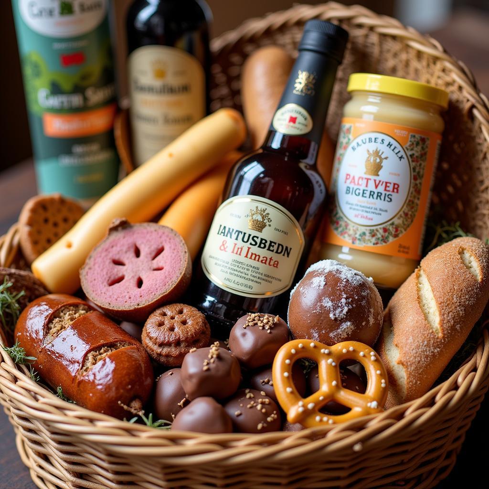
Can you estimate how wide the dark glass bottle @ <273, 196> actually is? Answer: 66 mm wide.
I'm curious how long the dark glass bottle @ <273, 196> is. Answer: 224 mm.
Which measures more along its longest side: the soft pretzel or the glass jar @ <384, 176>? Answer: The glass jar wins.
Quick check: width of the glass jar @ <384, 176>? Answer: About 69 mm across.
